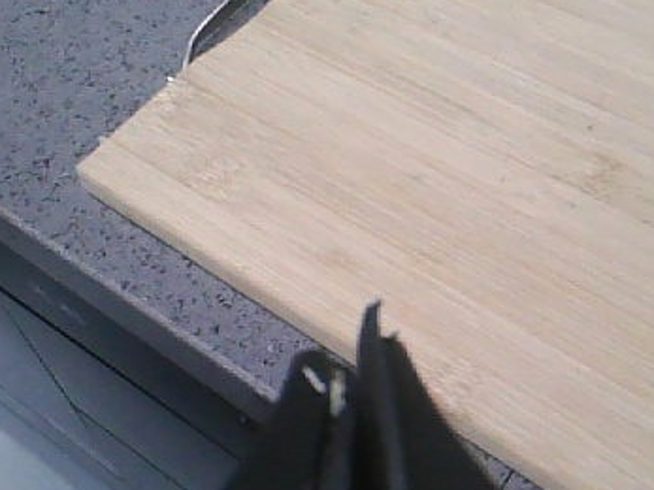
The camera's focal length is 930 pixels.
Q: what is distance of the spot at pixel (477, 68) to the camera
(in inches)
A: roughly 16.3 inches
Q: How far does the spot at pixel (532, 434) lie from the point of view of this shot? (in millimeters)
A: roughly 322 millimeters
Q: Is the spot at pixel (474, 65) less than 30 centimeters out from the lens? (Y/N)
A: N
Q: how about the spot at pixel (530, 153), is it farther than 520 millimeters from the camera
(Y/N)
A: N
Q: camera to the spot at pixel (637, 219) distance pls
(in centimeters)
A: roughly 36.5 centimeters
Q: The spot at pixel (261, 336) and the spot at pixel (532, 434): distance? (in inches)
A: roughly 4.3 inches
